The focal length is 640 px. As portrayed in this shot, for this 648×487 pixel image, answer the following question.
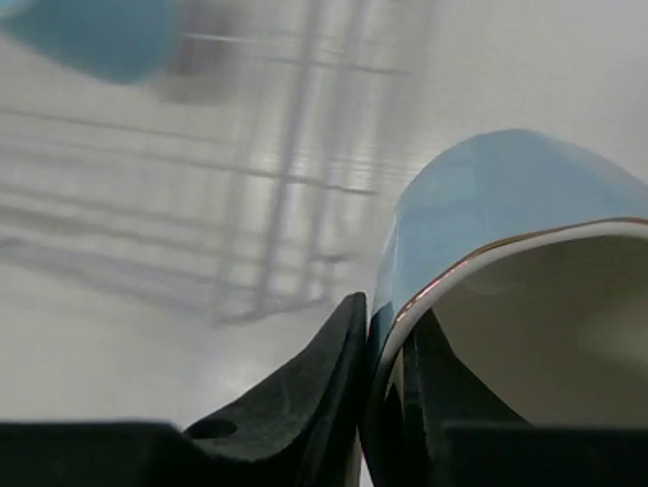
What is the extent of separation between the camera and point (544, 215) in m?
0.112

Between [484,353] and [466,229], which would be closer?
[466,229]

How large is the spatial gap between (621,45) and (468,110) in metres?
0.105

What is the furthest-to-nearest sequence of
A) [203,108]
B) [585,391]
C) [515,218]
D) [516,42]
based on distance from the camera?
[203,108]
[516,42]
[585,391]
[515,218]

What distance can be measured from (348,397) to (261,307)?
1.287ft

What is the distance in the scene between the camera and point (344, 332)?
11.7 centimetres

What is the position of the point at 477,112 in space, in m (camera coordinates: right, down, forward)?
(0.103, -0.088, 0.413)

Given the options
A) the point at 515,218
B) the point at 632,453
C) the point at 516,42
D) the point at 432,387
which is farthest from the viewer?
the point at 516,42

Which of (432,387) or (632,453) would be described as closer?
(632,453)

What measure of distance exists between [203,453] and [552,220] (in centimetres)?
8.5

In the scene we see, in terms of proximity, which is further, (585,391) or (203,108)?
(203,108)

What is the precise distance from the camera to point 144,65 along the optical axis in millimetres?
449

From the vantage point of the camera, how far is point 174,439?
0.120 ft

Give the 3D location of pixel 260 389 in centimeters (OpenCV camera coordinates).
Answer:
(-0.9, 2.1, 9.3)

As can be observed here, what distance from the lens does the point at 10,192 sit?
0.572m

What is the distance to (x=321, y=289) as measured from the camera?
45.7 cm

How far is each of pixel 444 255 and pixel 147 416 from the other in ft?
1.493

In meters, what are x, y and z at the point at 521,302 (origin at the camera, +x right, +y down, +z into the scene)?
(0.055, 0.017, 0.172)

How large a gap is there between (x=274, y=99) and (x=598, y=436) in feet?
1.509

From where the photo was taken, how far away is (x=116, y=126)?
0.529 metres

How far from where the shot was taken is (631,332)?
0.517ft

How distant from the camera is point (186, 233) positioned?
503mm

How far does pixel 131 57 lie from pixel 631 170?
334 mm
